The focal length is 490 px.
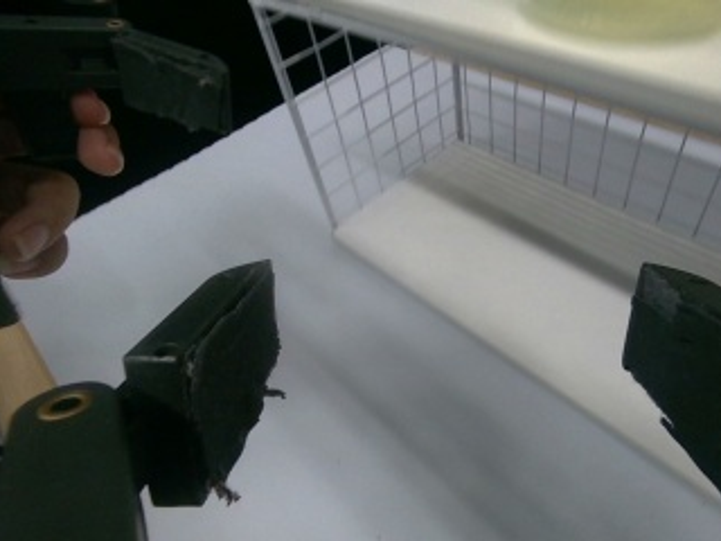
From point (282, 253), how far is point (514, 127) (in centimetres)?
23.8

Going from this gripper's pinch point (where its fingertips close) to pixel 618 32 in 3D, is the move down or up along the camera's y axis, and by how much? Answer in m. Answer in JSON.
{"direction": "up", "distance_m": 0.082}

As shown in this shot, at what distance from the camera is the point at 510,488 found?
251 millimetres

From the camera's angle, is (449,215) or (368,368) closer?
(368,368)

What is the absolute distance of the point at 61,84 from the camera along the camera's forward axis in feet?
0.548

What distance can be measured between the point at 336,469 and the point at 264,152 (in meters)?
0.342

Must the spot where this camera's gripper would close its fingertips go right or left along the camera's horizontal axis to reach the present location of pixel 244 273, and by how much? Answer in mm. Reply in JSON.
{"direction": "left", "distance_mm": 39}

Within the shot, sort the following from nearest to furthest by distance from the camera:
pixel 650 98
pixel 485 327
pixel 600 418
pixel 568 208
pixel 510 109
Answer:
pixel 650 98 → pixel 600 418 → pixel 485 327 → pixel 568 208 → pixel 510 109

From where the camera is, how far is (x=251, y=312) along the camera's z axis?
0.085 metres

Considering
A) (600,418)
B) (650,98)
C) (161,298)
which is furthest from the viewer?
(161,298)

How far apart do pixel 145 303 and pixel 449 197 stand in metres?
0.257

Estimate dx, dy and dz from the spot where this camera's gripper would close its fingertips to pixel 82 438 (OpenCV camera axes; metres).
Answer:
(-0.050, 0.013, -0.052)

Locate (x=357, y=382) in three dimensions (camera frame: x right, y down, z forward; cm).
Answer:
(-0.2, 7.1, 31.4)

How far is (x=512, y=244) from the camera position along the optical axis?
0.345 metres

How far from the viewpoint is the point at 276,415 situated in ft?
1.022

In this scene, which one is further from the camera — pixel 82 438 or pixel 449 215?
pixel 449 215

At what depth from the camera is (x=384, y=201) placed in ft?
1.328

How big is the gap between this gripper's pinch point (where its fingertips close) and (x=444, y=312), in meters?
0.216

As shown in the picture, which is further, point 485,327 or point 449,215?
point 449,215

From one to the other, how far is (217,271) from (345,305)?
121 mm

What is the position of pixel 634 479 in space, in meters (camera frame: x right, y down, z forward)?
(0.141, 0.107, 0.240)

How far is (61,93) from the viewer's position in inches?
6.90

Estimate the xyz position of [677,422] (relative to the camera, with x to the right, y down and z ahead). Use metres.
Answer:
(0.055, 0.027, 0.080)

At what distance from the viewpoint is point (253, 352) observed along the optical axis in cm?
8.6

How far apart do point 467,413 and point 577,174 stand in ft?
0.714

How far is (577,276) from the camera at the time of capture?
31.5 centimetres

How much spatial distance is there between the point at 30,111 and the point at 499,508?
0.265 metres
